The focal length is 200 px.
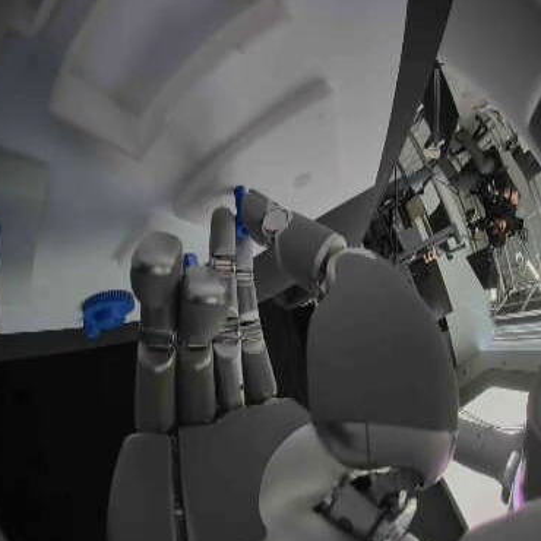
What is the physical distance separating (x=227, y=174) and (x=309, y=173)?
0.066 meters

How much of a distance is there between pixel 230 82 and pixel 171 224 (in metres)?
0.092

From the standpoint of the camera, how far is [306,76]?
7.8 centimetres

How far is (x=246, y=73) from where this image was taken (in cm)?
6.9

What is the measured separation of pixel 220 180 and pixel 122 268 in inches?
4.40

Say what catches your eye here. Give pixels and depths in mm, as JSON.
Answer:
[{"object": "blue pin", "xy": [240, 202], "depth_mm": 119}]

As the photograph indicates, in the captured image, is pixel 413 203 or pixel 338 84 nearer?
pixel 338 84

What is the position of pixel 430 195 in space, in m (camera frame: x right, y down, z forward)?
(2.119, -0.848, 2.027)

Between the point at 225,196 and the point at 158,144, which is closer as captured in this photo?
the point at 158,144

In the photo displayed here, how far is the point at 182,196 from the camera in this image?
0.381 ft

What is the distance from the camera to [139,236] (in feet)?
0.413

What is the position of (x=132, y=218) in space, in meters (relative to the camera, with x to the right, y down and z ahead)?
(-0.090, -0.028, 0.109)

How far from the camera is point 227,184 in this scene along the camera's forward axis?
0.120 metres

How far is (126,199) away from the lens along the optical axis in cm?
9.4

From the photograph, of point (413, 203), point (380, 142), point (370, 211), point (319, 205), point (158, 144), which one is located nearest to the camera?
point (158, 144)

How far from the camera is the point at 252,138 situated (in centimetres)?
9.7

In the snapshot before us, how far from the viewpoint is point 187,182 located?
10.8 centimetres
